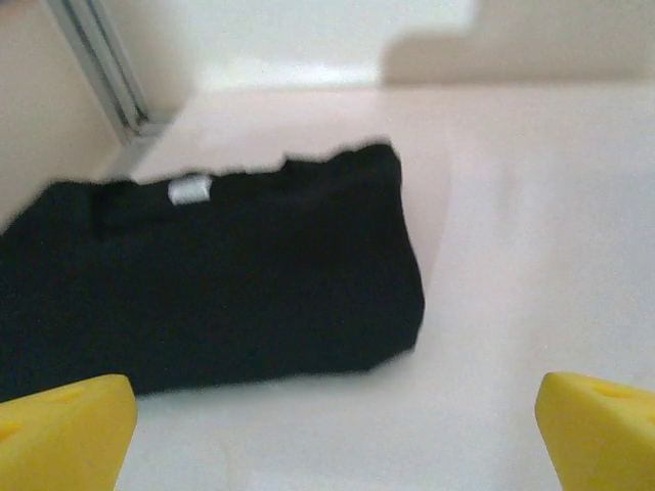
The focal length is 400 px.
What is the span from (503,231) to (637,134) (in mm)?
179

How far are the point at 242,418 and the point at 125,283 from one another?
9.1cm

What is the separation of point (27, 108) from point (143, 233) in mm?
247

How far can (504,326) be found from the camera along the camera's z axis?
228 mm

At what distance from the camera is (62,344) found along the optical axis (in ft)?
0.667

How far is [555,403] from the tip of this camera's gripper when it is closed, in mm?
49

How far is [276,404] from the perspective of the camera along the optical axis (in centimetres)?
20.9

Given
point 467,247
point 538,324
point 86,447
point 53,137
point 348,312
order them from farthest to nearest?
point 53,137
point 467,247
point 538,324
point 348,312
point 86,447

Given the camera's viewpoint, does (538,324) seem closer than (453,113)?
Yes

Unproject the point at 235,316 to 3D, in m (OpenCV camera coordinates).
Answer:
(-0.046, 0.036, 0.199)

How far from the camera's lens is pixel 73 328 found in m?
0.202

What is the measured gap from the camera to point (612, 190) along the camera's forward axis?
11.72 inches

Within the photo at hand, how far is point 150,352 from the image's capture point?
0.665 ft

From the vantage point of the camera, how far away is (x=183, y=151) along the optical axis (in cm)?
38.8

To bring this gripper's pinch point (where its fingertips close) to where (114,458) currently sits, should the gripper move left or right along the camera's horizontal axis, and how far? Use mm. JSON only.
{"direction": "left", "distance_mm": 49}

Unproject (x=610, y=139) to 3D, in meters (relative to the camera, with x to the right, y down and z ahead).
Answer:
(0.242, -0.090, 0.341)

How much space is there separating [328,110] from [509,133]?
6.99 inches

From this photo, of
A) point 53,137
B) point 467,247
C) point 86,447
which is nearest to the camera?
point 86,447

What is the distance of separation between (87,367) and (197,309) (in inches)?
2.73

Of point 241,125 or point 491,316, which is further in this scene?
point 241,125

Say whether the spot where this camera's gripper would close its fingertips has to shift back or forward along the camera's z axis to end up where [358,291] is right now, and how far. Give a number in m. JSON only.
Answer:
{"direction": "forward", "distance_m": 0.112}

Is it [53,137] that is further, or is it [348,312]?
[53,137]

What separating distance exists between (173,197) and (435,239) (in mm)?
177

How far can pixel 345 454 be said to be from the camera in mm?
189

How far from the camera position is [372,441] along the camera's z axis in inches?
7.56

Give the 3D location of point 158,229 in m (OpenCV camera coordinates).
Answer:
(-0.094, -0.008, 0.222)

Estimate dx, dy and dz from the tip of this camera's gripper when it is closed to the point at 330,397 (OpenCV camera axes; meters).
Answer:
(-0.001, 0.044, 0.115)
